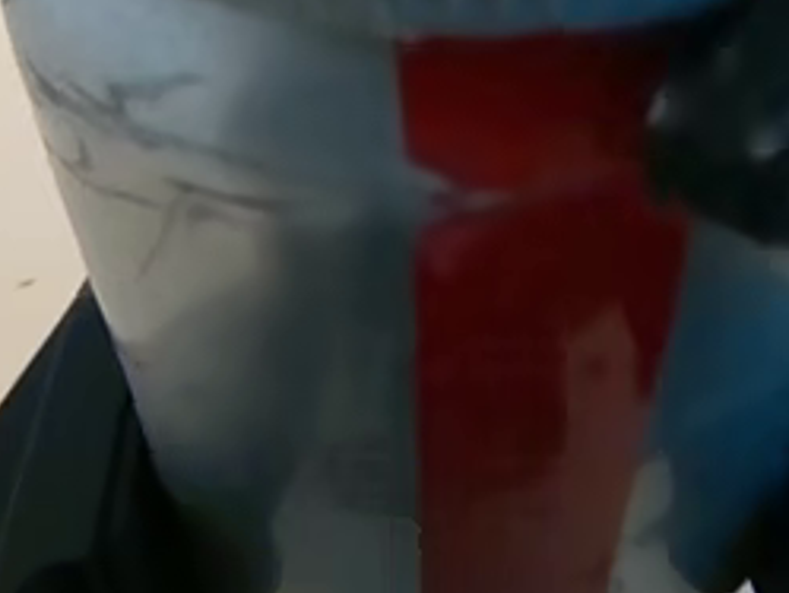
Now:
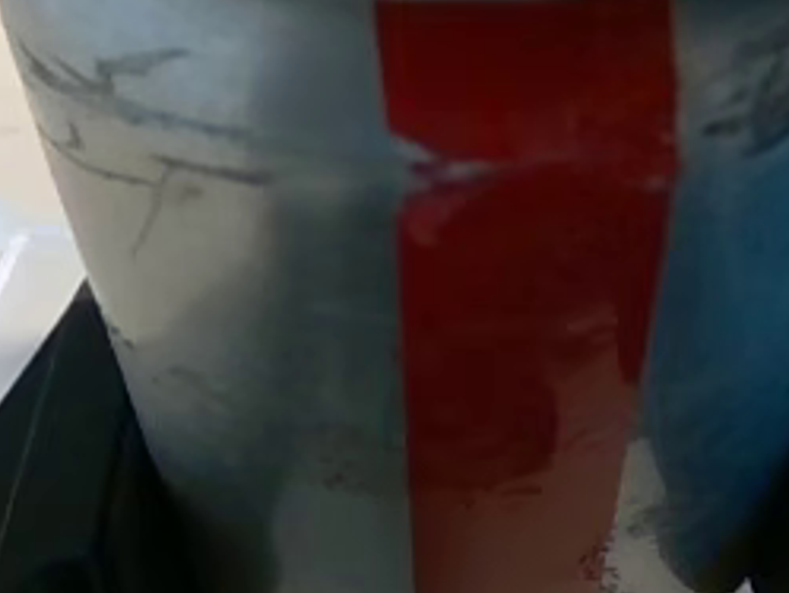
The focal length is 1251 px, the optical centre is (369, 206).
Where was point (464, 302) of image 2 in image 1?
moved
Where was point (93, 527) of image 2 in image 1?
on the gripper
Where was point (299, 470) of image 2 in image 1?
on the gripper
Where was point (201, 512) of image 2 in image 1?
on the gripper
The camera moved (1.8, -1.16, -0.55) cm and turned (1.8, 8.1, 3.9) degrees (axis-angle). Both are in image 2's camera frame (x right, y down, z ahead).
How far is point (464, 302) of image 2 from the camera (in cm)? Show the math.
Match in image 1: it moved, so can't triangulate
Depth ≈ 6.1 cm
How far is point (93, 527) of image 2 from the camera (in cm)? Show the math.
Match in image 1: it moves with the camera, so can't triangulate
Depth ≈ 7.9 cm
